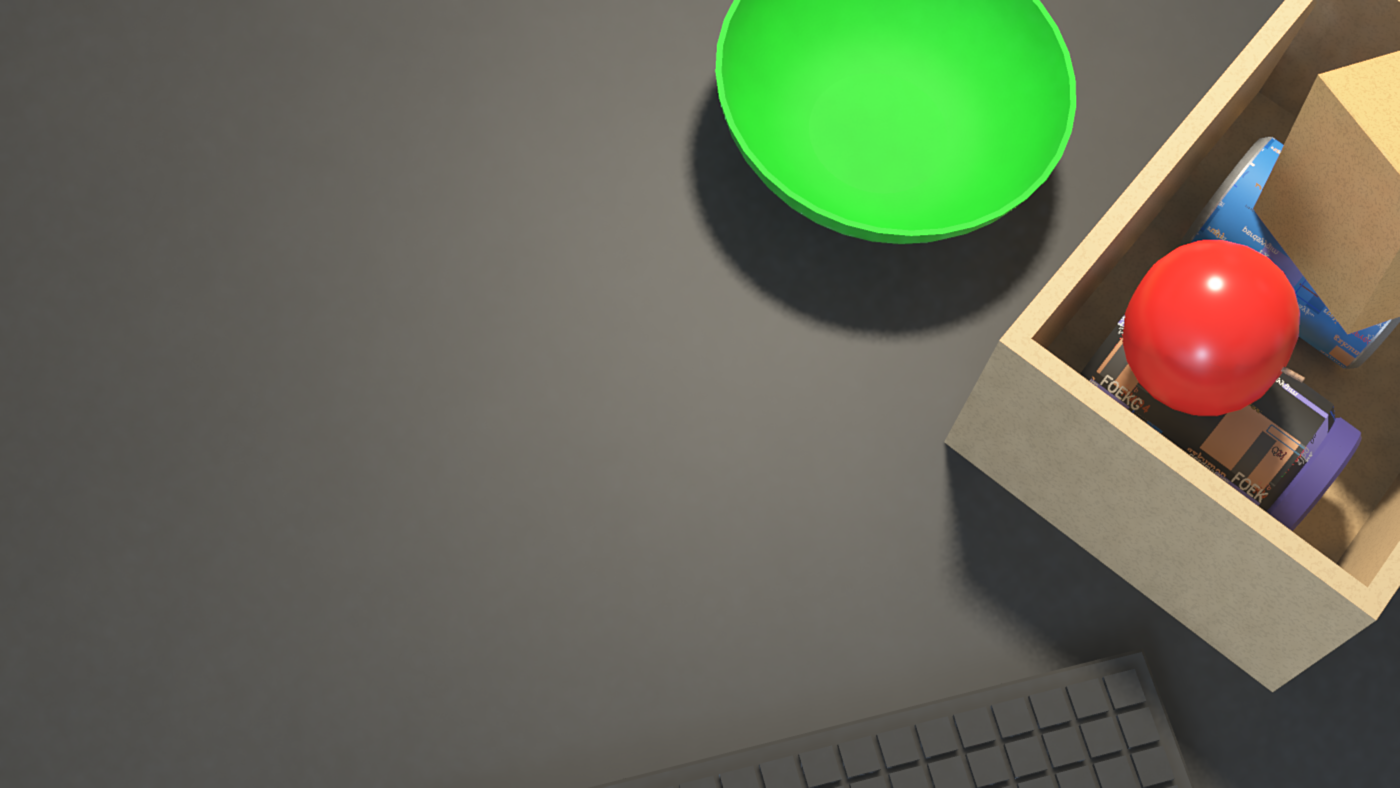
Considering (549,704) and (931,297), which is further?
(931,297)

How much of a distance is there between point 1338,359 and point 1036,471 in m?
0.18

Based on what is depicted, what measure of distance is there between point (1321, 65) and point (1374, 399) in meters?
0.18

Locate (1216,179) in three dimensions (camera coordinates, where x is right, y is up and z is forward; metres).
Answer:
(0.283, 0.118, 1.012)

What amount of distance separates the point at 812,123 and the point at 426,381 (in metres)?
0.26

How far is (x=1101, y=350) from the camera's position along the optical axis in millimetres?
887

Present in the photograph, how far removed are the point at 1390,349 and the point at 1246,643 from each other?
202mm

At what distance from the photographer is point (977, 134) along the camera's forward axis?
1.00m

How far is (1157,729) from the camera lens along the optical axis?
0.87 meters

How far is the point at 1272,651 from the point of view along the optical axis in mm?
869

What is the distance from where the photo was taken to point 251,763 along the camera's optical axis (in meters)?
0.84

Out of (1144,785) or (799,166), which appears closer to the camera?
(1144,785)

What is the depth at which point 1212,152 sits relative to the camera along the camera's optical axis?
1019 millimetres

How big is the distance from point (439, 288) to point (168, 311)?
0.14m

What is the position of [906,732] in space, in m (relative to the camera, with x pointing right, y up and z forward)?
(0.096, -0.157, 0.858)

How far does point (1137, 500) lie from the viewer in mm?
851

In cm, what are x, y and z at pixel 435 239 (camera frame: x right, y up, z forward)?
(-13.7, 8.0, 95.9)

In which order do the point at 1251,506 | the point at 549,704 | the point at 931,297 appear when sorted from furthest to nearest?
the point at 931,297, the point at 549,704, the point at 1251,506

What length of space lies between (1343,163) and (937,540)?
0.26 m

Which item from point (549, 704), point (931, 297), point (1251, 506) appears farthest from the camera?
point (931, 297)

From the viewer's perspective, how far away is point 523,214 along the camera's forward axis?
0.97 metres

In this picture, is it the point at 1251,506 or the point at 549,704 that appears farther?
the point at 549,704

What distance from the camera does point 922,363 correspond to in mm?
955
